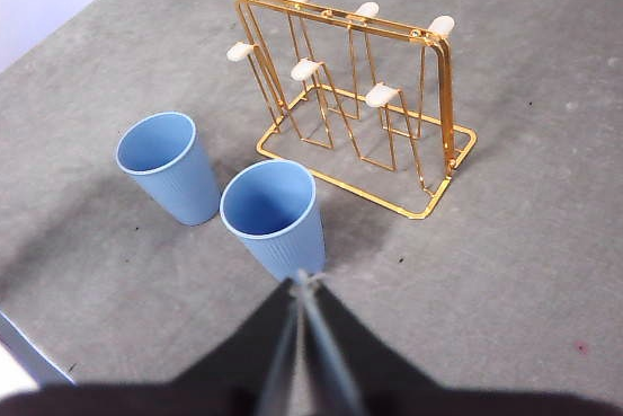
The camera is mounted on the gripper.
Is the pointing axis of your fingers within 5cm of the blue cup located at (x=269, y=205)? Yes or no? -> no
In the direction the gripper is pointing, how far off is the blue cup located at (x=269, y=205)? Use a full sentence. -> The blue cup located at (x=269, y=205) lies ahead of the gripper tips, along the gripper axis, by 13.0in.
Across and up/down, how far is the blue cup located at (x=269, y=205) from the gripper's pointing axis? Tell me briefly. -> Move 1.4in to the left and 4.6in down.
